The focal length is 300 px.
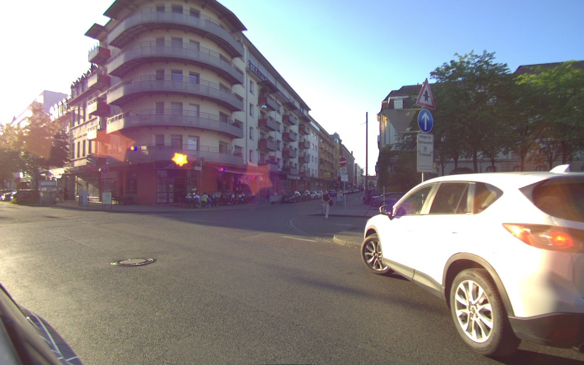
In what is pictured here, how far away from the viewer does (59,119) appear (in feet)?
147

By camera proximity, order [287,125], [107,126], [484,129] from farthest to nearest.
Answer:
[287,125] > [107,126] > [484,129]

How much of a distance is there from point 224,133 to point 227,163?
2911 millimetres

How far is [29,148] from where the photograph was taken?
33.0 meters

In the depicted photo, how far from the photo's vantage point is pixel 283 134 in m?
48.9

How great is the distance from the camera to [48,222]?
1349 centimetres

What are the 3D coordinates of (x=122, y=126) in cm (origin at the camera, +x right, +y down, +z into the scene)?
(-1446, -471, 2660)

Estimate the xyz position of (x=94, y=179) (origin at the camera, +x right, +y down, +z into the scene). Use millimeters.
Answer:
(-23567, -270, 37036)

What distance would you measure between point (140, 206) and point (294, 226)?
18474 millimetres

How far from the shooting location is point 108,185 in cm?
3352

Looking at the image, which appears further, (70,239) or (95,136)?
(95,136)

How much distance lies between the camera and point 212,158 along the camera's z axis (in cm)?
2701

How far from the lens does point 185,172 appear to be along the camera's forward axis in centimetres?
2748

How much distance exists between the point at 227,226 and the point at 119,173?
23.0m

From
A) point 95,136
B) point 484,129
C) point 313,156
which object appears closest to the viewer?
point 484,129

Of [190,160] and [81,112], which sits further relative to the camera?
[81,112]

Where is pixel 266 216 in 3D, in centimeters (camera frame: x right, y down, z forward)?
(-132, 213, 1915)

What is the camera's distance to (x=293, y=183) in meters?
55.7

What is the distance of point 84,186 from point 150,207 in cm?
2184

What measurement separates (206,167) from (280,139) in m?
21.4

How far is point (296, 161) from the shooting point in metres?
56.9

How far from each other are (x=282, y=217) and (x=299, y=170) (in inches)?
1705

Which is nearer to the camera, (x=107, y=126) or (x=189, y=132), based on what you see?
(x=189, y=132)
